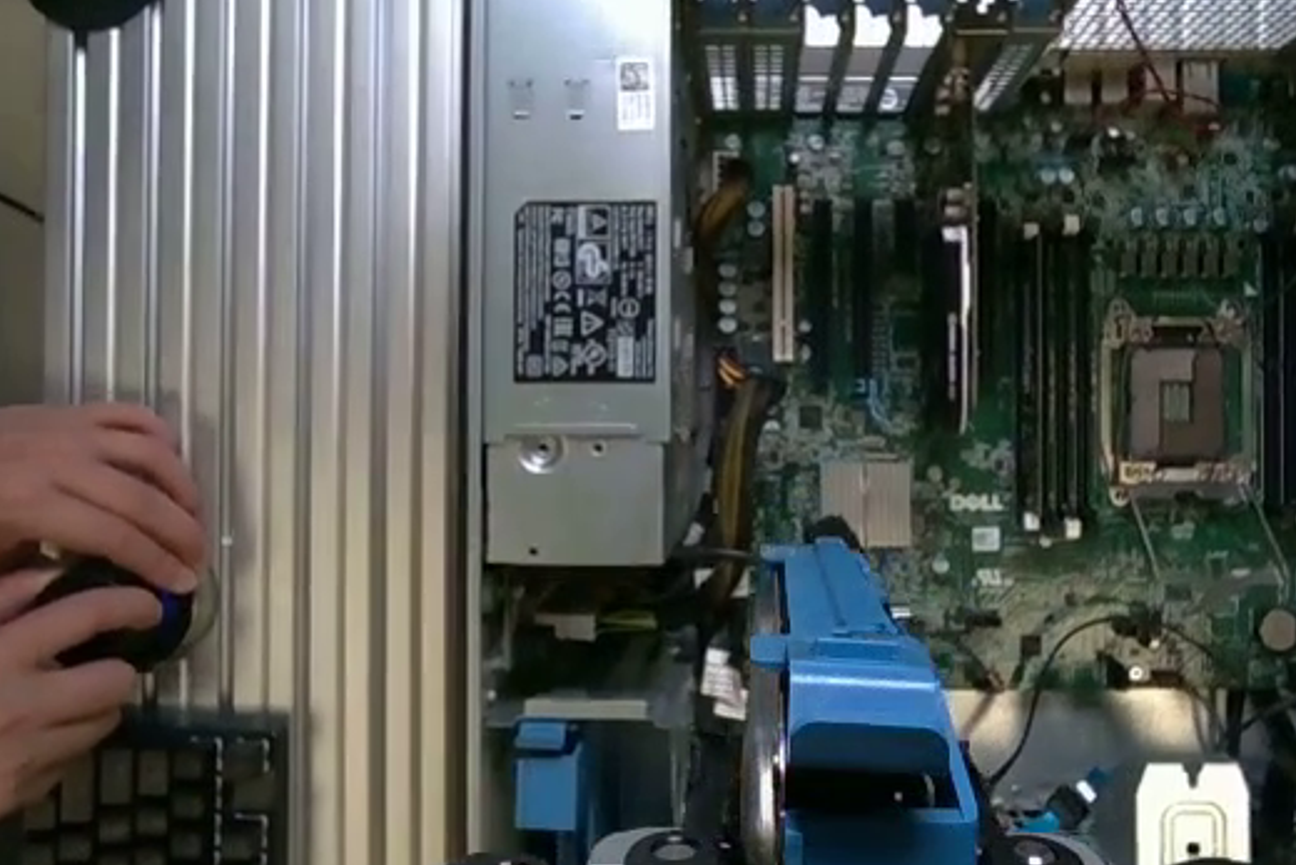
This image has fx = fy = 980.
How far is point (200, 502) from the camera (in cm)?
51.6
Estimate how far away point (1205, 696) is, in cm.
50.2
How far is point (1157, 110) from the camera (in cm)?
48.2
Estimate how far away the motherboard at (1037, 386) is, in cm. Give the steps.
Real span ≈ 28.6 cm
Edge pixels: (1032, 87), (1042, 657)
Span in pixels = √((1042 - 1032)² + (657 - 87)²) = 570 px
Depth = focal length × real span / span in pixels = 980 × 28.6 / 570 = 49.2 cm
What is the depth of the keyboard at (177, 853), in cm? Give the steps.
Real span ≈ 12.3 cm
Edge pixels: (23, 853), (282, 853)
Span in pixels = 282 - 23 = 259 px
Depth = focal length × real span / span in pixels = 980 × 12.3 / 259 = 46.5 cm
